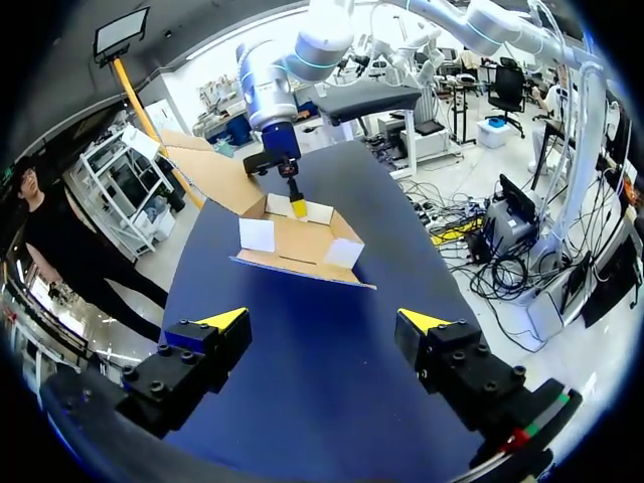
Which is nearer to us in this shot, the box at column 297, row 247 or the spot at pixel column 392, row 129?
the box at column 297, row 247

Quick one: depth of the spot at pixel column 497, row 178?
1396 mm

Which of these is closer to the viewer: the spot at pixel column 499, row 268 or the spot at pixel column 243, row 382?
the spot at pixel column 243, row 382

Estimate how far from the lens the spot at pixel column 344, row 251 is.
251 mm

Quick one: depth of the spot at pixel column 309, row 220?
428 mm

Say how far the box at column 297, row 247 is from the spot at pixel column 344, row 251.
72 mm

